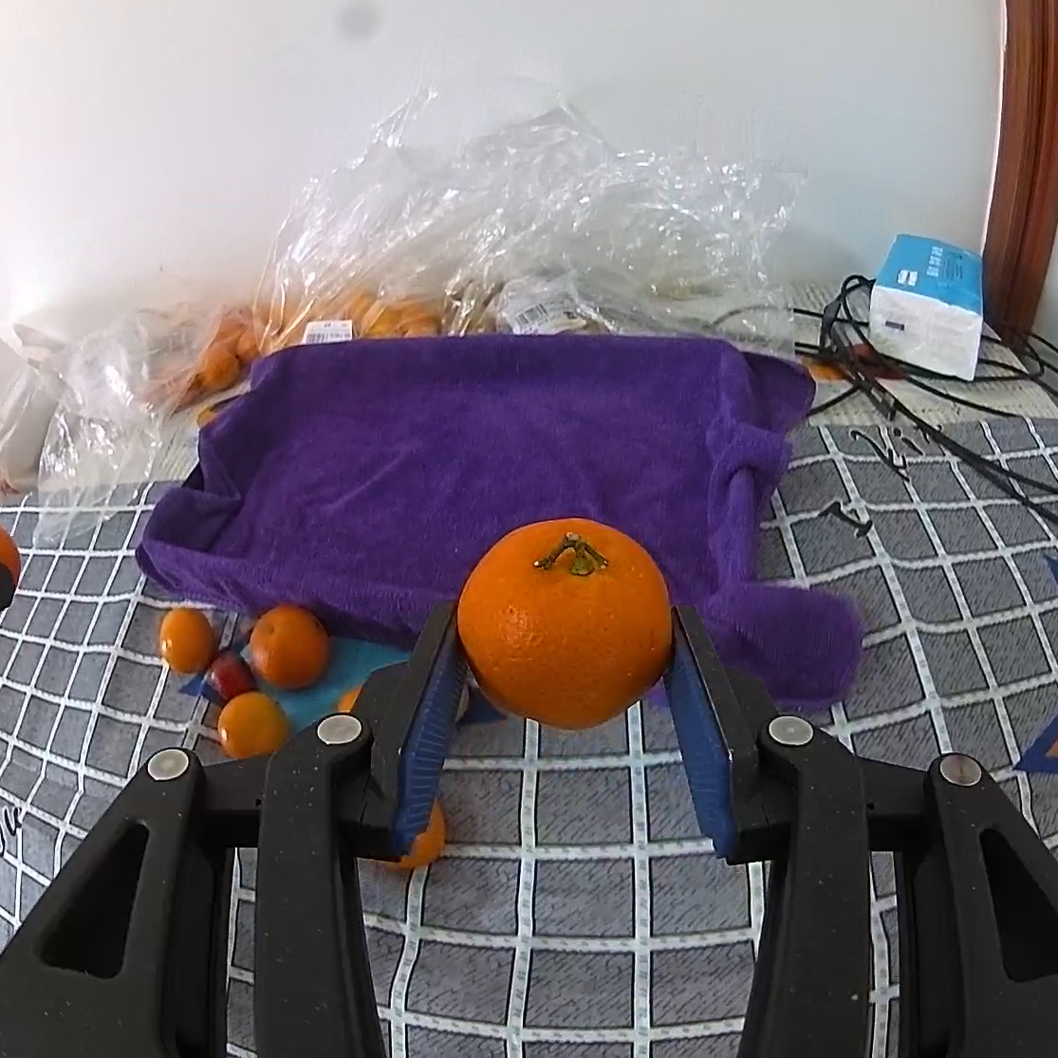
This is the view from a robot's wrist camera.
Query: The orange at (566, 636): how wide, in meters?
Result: Somewhere near 0.038 m.
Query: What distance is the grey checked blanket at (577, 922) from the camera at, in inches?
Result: Close to 6.4 in.
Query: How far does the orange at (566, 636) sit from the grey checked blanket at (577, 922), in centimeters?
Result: Around 15.2 cm.
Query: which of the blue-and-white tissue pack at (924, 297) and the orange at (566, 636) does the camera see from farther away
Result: The blue-and-white tissue pack, it's more distant.
